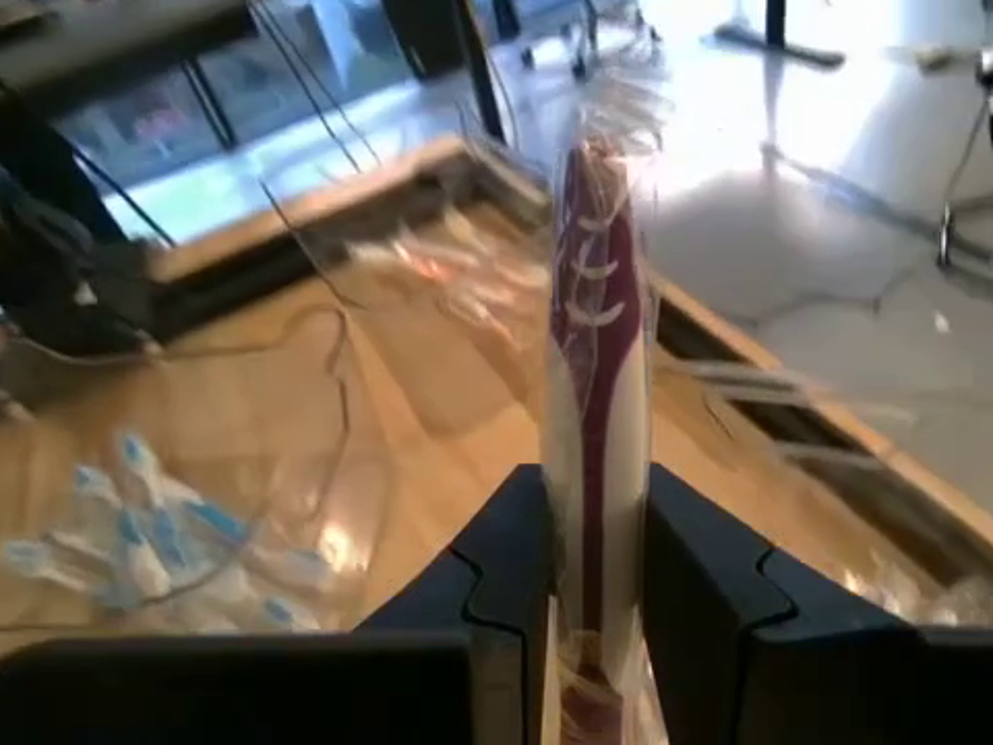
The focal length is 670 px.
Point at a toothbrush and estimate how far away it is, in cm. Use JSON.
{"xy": [594, 423], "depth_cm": 8.5}
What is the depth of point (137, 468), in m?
0.399
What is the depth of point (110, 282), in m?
0.537
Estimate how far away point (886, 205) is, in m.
1.932
